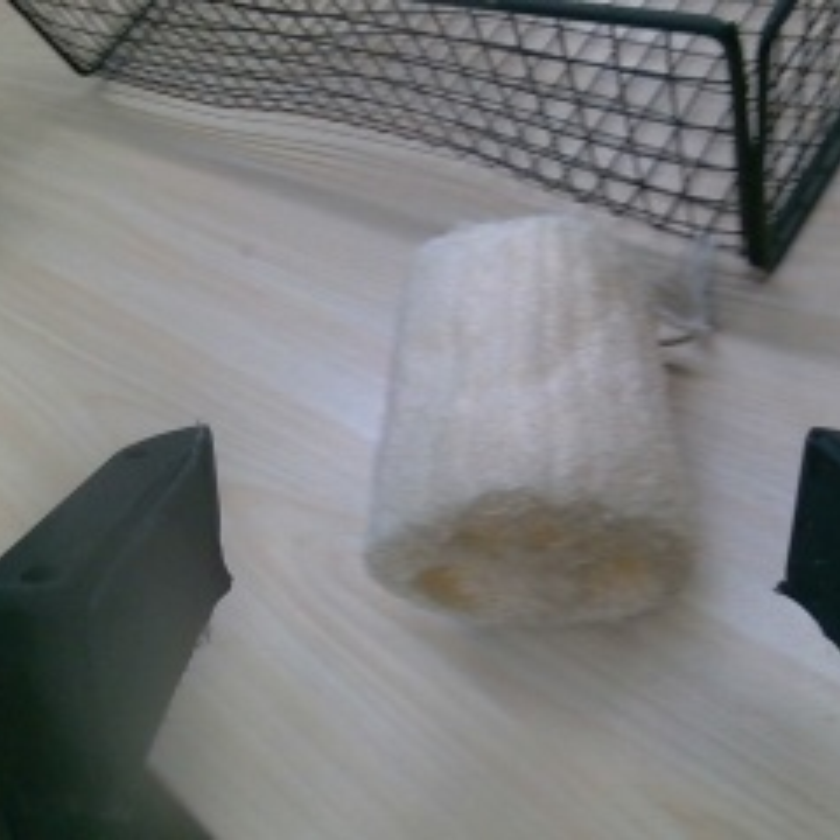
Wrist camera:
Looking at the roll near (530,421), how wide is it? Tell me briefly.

About 5.5 centimeters, judging by the image.

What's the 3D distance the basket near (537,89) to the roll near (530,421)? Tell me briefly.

The distance is about 17.4 centimeters.

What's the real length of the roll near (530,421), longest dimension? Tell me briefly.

It's about 9.0 centimeters long.

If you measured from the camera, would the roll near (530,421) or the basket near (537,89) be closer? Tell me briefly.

Pretty sure it's the roll.

